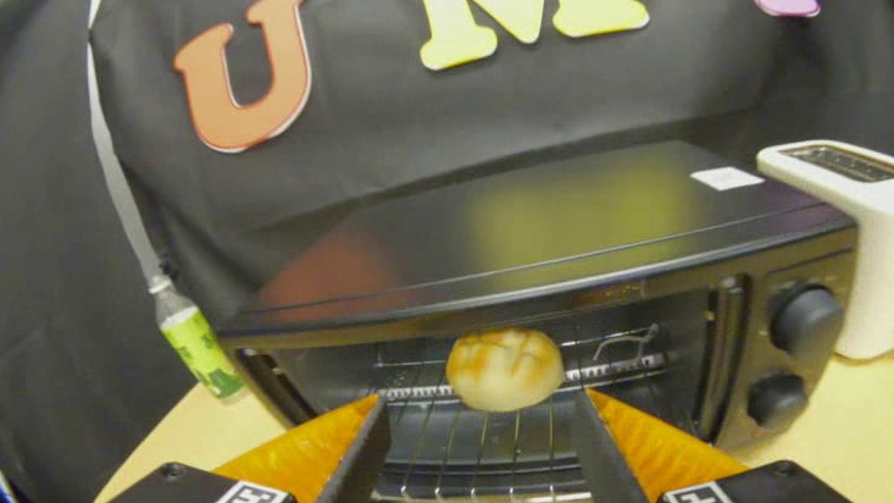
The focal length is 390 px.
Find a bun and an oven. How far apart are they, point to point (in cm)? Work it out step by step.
Bun: at (505, 368), depth ≈ 21.2 cm
Oven: at (548, 278), depth ≈ 13.7 cm
Offset across the image ≈ 6.7 cm
Depth offset = 21.2 - 13.7 = 7.5 cm
Straight-line distance = √(offset across the image² + depth offset²) = √(6.7² + 7.5²) = 10.1 cm
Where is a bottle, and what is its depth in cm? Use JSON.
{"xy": [194, 340], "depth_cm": 35.4}
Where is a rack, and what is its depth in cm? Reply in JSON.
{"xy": [475, 443], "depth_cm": 25.0}
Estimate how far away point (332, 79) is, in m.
0.54
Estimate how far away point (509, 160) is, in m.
0.56
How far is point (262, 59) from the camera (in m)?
0.52
